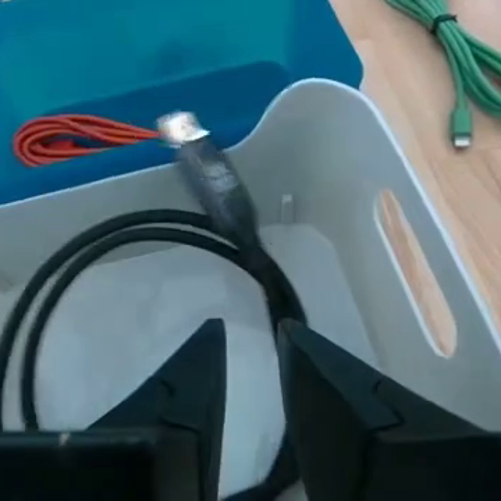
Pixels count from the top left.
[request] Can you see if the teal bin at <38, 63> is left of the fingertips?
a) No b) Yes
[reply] b)
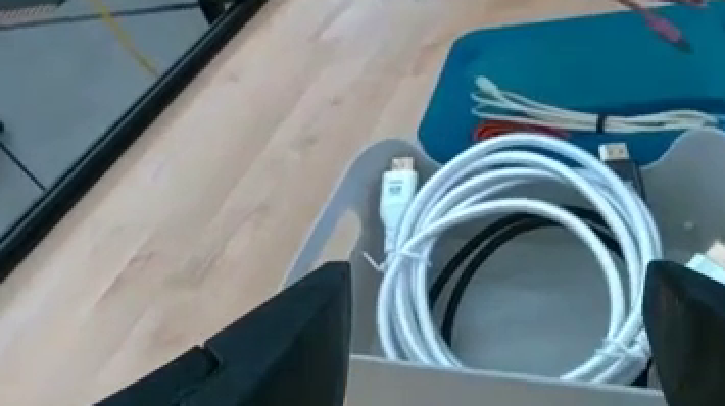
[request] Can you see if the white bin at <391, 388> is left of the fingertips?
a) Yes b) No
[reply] a)
